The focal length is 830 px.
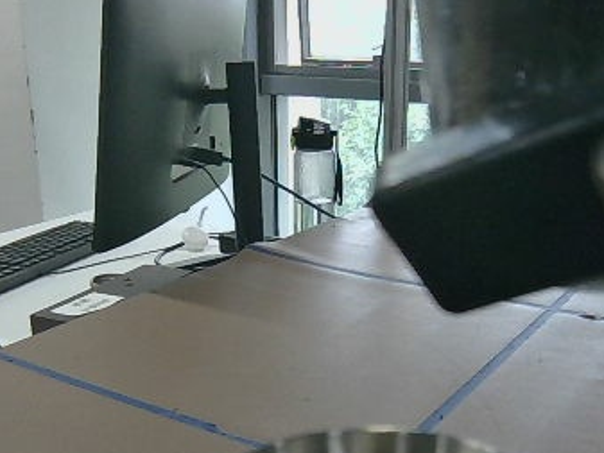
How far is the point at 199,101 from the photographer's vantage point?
3.834 feet

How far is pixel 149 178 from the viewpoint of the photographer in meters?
1.04

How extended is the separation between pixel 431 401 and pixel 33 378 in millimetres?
337

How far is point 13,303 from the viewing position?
1.20m

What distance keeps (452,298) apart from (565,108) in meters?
0.03

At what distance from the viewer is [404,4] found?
4.236ft

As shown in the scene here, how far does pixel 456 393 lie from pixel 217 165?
2.097 feet

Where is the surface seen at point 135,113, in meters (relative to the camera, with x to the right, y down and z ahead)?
(-0.191, -0.128, 0.973)

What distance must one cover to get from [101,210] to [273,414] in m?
0.40

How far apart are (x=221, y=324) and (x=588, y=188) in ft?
2.48

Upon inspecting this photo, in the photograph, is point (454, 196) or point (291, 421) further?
point (291, 421)

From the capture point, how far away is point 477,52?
10.2 cm

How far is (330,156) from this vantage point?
1358mm

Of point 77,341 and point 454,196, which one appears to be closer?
point 454,196

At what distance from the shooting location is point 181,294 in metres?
0.92

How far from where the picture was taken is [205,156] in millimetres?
1201

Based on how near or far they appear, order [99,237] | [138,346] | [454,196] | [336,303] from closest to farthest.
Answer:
[454,196]
[138,346]
[336,303]
[99,237]

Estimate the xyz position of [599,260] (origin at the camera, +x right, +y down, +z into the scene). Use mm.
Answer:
(33, 4, 94)

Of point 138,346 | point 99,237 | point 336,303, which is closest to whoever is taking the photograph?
point 138,346

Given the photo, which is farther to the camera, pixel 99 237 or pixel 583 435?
pixel 99 237

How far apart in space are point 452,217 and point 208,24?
43.54 inches

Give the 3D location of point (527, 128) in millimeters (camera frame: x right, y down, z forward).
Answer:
(24, -10, 90)

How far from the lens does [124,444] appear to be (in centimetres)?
59.4
